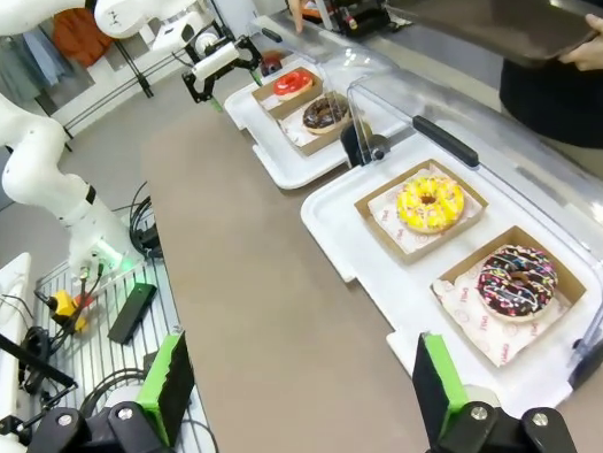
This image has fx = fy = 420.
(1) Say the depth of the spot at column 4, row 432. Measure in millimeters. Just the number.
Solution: 649
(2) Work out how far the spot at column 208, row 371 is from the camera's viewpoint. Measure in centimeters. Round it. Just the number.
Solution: 53
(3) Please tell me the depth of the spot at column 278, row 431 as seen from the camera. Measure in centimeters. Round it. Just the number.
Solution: 45
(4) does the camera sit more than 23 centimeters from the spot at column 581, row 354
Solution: Yes
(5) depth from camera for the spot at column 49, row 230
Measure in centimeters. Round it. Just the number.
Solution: 271
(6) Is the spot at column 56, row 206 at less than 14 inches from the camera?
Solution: No
